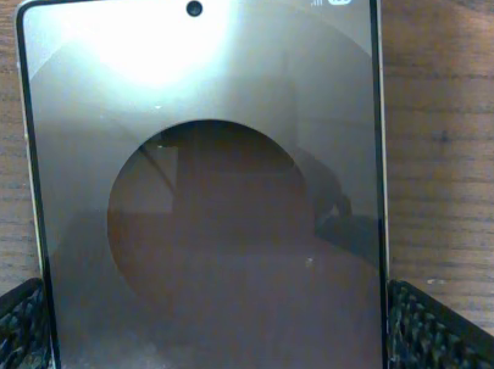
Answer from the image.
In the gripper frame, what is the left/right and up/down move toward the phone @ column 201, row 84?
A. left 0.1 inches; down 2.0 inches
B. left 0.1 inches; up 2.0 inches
B
